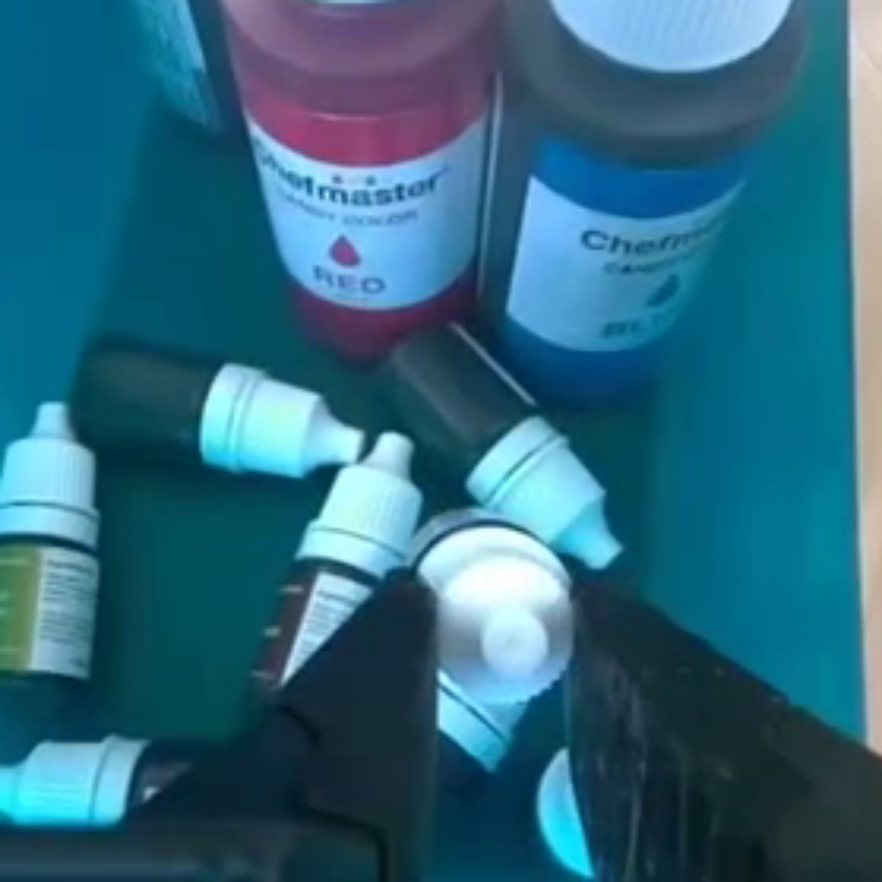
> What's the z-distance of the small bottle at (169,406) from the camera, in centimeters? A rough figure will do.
Roughly 17 centimeters from the viewpoint.
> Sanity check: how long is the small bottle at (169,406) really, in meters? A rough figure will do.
About 0.05 meters, I think.
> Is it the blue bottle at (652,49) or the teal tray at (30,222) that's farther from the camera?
I'd go with the teal tray.
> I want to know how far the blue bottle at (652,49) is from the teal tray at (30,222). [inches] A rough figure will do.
Somewhere around 4 inches.
